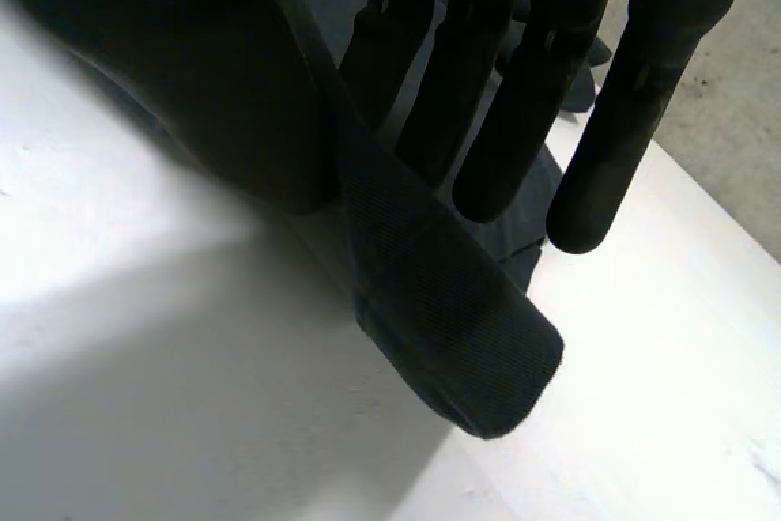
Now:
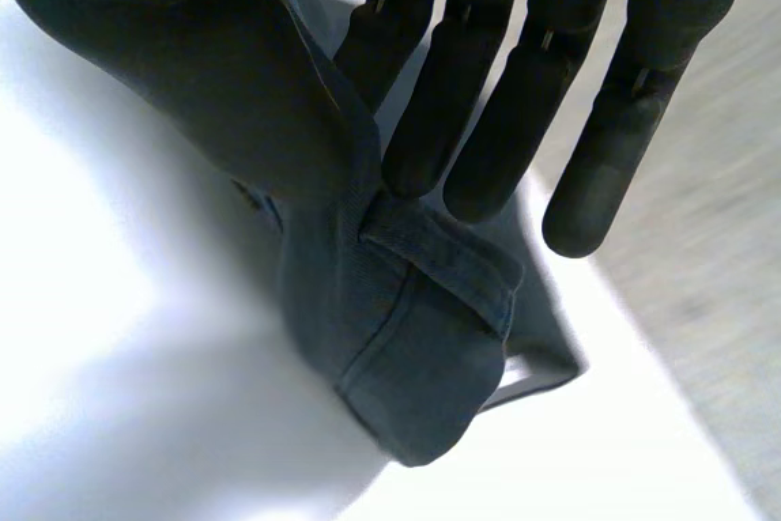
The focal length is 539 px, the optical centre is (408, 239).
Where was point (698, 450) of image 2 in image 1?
[726, 219]
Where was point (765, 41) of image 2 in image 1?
out of view
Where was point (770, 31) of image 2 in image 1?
out of view
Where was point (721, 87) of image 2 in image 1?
out of view
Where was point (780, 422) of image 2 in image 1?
out of view
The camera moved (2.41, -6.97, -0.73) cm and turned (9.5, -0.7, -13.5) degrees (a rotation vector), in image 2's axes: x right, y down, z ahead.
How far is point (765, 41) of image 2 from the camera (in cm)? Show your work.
In image 1: out of view, so can't triangulate
Depth ≈ 55.7 cm
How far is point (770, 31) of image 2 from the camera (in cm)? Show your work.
In image 1: out of view, so can't triangulate
Depth ≈ 55.5 cm
